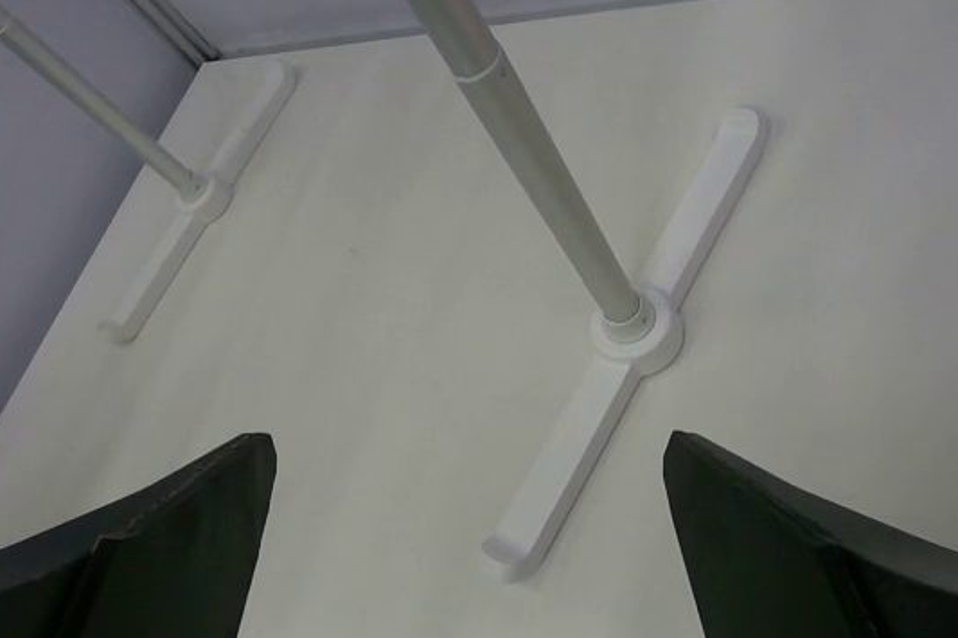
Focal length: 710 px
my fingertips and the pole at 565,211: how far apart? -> 9.2in
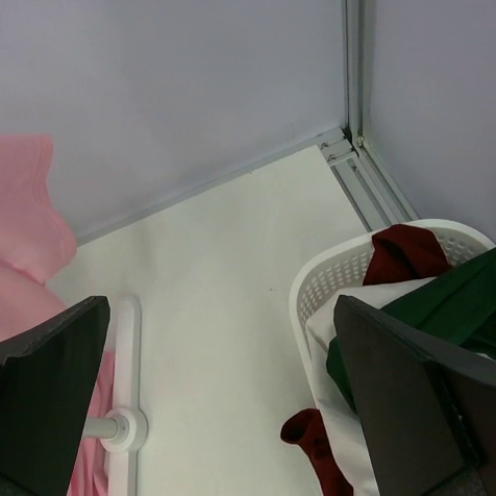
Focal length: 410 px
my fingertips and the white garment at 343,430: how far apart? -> 12.1in
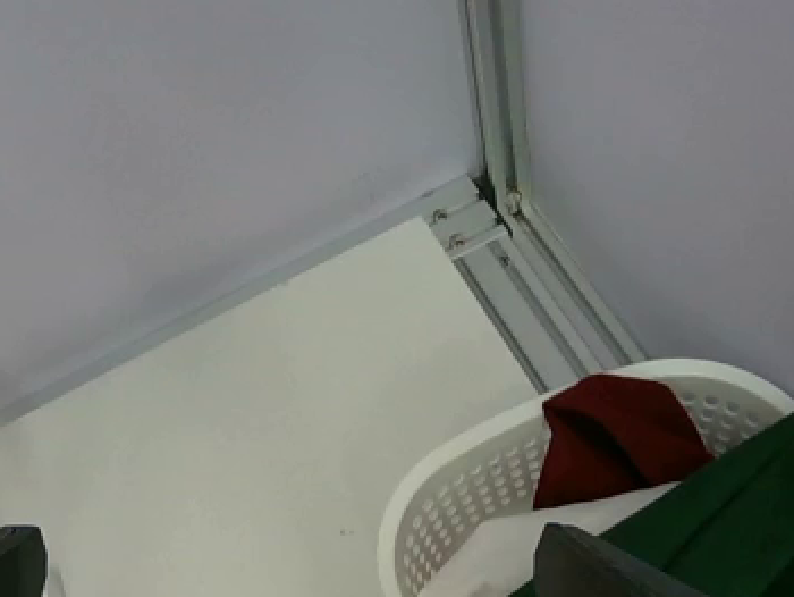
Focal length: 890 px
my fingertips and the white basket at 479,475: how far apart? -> 15.1in
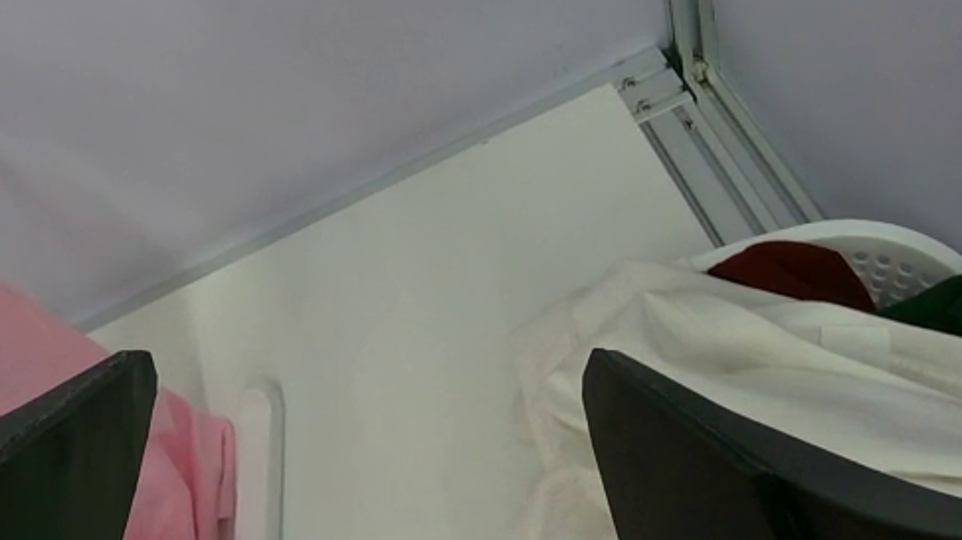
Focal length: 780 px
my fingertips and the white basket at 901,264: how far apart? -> 16.9in
